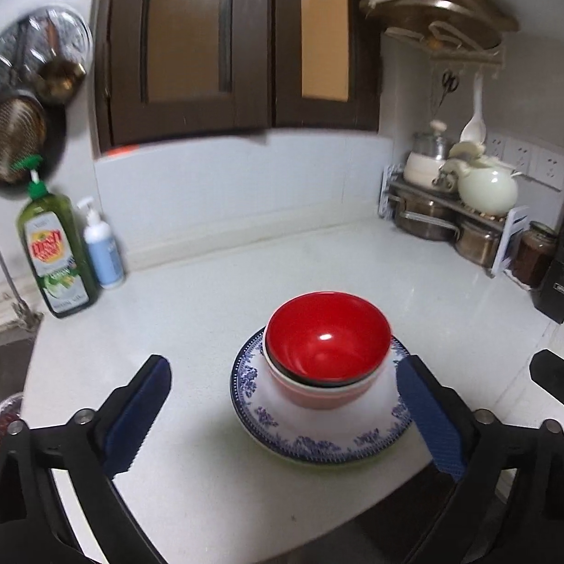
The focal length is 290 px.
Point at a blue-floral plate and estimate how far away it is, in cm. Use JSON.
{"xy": [355, 431], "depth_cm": 23.2}
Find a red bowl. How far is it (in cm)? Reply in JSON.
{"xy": [334, 338], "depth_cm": 30.0}
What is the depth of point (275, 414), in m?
0.253
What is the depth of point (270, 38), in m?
0.463
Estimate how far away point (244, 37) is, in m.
0.376
